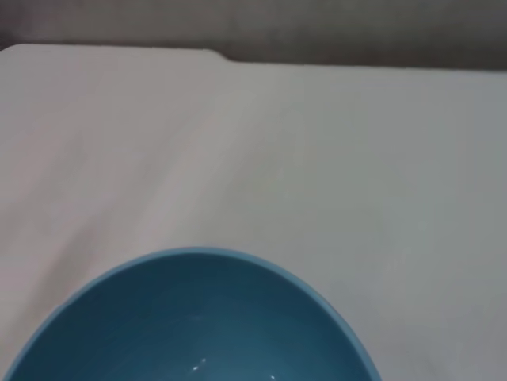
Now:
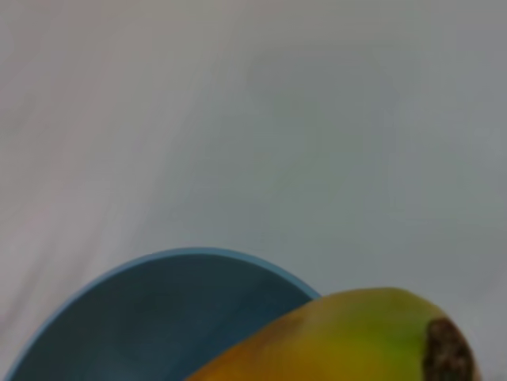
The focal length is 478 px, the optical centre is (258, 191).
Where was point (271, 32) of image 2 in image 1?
[253, 169]
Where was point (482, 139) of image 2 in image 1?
[411, 264]
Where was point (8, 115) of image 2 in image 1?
[24, 214]
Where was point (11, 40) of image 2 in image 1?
[39, 155]
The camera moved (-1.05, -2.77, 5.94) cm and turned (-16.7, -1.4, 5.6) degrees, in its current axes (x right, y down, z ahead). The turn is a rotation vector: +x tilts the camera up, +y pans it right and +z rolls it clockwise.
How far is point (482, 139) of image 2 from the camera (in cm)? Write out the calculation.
Match in image 1: (411, 264)
Lens distortion: small
Without the rotation = (411, 264) rotated by (16.7, 1.4, -5.6) degrees = (424, 108)
Parallax in x = 424 - 482 = -58 px
Pixels from centre = 424 - 258 = 166 px
Depth = (focal length * move right - pixels from centre * move ahead) / parallax = (478 * (-1.05) - 166 * 5.94) / (-58) = (-501.9 - 986.04) / (-58) = -1487.94 / (-58) = 25.7 cm
